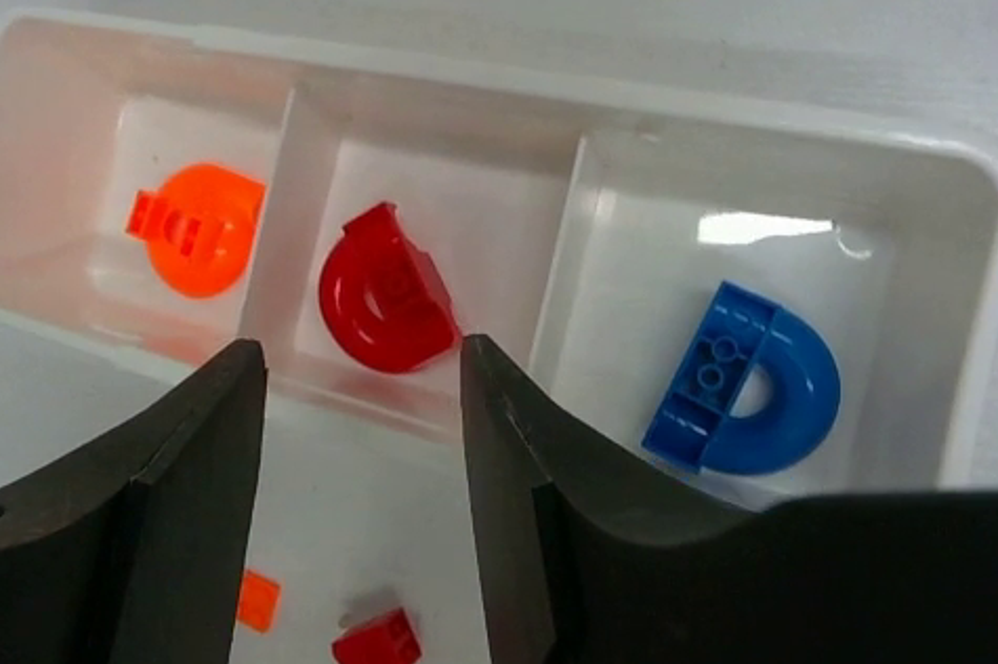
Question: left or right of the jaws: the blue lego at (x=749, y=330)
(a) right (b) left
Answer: (a)

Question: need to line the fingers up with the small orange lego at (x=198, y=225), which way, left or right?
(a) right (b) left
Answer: (b)

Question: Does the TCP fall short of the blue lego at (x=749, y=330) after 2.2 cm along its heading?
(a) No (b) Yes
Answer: (b)

